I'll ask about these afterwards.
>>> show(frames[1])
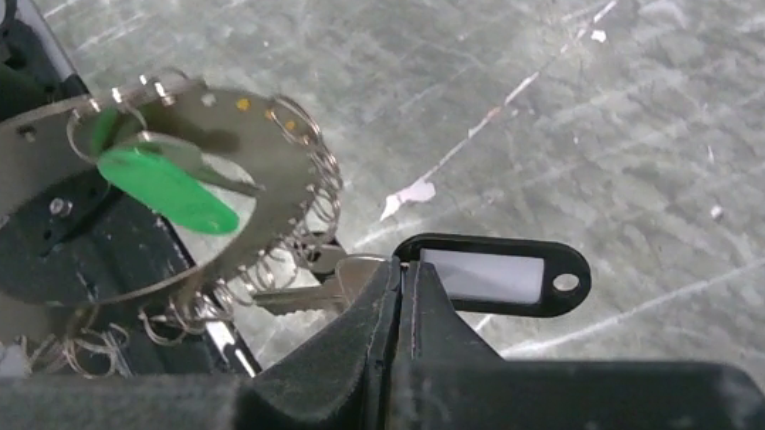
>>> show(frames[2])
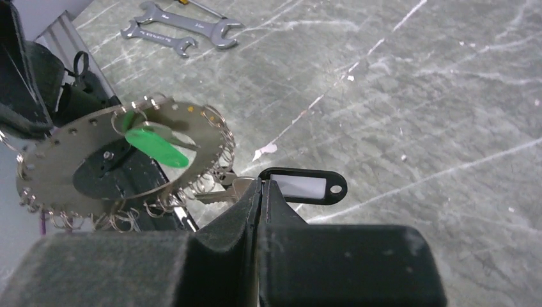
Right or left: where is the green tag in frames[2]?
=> Left
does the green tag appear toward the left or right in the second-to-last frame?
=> Left
